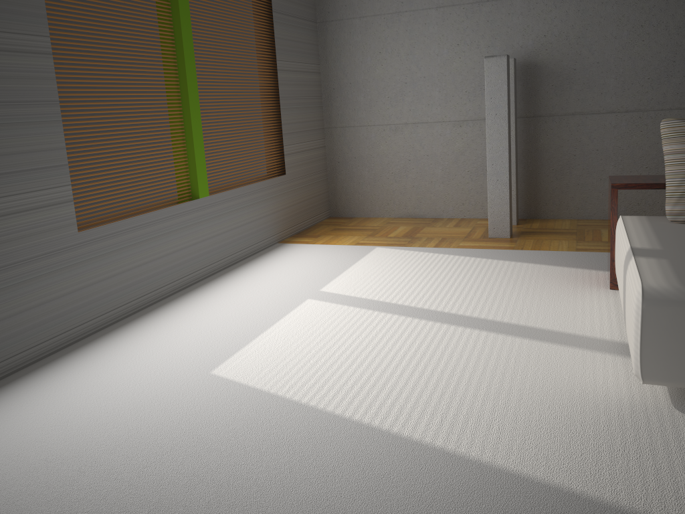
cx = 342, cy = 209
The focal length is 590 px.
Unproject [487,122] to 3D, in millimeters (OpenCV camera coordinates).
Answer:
(1337, -808, 5461)

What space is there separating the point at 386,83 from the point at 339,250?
2232 millimetres

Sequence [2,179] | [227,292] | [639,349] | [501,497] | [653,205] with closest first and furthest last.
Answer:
[501,497], [639,349], [2,179], [227,292], [653,205]

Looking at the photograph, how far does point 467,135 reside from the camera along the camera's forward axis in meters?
6.50

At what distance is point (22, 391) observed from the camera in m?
3.02

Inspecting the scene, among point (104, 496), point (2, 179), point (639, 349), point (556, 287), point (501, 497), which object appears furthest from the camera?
point (556, 287)

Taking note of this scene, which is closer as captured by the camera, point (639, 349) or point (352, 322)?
point (639, 349)

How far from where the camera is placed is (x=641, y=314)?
7.93 feet

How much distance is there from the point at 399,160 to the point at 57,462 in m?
5.07

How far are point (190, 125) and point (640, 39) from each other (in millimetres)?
4323

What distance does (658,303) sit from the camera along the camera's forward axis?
239 centimetres

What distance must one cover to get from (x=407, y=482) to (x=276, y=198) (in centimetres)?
417

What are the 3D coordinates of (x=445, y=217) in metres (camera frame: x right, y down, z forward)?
(1.18, 0.09, 6.75)

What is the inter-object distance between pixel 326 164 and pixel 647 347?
5074mm

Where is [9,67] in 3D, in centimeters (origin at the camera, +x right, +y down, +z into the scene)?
(-180, -77, 321)

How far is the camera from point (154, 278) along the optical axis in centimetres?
430

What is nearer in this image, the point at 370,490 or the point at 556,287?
the point at 370,490

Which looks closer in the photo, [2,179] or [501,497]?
[501,497]

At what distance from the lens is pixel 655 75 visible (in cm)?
572

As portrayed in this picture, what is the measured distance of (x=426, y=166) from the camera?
673 cm

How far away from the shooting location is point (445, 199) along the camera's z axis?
6715mm

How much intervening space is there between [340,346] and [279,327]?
520 mm

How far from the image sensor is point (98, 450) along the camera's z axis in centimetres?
242
